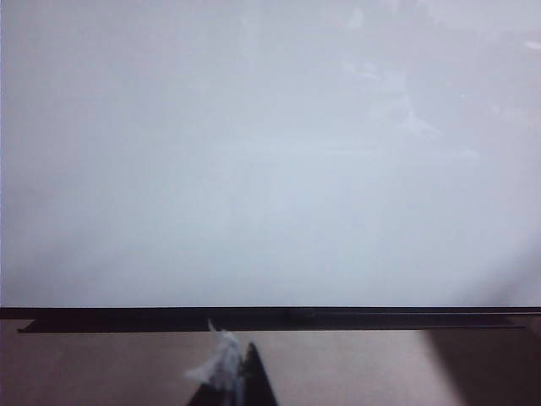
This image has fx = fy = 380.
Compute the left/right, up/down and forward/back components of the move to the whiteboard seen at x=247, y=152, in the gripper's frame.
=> left by 2.4 centimeters, down by 5.9 centimeters and forward by 29.0 centimeters
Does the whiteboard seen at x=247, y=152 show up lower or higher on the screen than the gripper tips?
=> higher
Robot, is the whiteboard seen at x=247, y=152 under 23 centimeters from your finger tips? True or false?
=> false
